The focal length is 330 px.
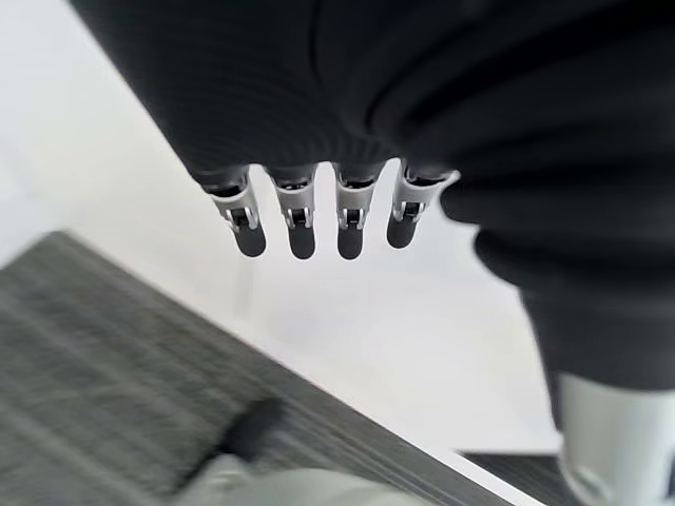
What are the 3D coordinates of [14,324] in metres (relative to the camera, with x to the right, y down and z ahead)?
(-0.514, 0.077, 0.507)

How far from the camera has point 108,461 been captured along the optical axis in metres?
0.46

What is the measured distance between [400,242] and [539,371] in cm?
17.4

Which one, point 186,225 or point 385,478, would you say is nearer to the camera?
point 186,225

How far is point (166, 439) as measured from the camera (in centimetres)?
49.3

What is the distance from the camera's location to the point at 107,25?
52mm

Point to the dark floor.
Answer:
(94, 378)

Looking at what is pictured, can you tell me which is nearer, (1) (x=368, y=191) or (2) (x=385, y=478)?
(1) (x=368, y=191)

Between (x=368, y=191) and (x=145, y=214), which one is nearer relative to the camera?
(x=368, y=191)

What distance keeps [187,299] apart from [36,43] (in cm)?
38.7

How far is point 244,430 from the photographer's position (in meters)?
0.52

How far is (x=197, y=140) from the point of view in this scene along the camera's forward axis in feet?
0.25

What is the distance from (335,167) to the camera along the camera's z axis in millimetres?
125

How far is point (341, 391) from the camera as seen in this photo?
571 millimetres

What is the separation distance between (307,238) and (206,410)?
1.537 feet

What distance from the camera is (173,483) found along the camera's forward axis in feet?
1.55

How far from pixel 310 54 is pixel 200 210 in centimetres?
38.8

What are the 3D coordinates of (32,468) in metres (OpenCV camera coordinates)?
(-0.423, 0.260, 0.438)
